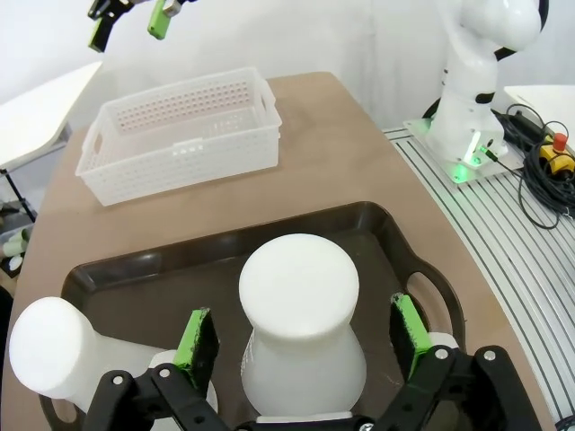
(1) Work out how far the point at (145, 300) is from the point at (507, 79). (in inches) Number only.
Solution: 61
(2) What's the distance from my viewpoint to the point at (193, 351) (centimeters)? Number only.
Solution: 11
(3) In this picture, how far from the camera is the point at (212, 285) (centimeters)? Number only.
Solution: 33
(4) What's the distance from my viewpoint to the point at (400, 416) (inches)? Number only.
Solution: 3
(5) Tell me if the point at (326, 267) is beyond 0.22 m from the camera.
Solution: No
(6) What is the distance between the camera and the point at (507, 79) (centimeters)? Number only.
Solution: 112
